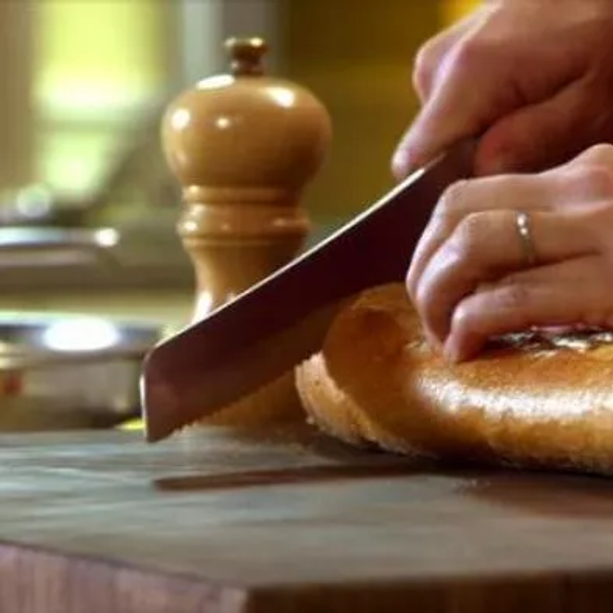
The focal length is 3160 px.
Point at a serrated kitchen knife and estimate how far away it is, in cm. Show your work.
Location: (290, 306)
Edges: (147, 418), (471, 162)
Size in the image = √((471 − 147)² + (418 − 162)²) = 413 px
Real size ≈ 17.0 cm
Distance from the camera = focal length × real size / size in the image = 3160 × 17.0 / 413 = 130.1 cm
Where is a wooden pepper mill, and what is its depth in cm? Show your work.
Location: (245, 191)
Edges: (242, 41), (248, 425)
Size in the image = √((248 − 242)² + (425 − 41)²) = 384 px
Real size ≈ 17.3 cm
Distance from the camera = focal length × real size / size in the image = 3160 × 17.3 / 384 = 142.4 cm
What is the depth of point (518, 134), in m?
1.413
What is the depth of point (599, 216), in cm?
122.2
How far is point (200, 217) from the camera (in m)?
1.442
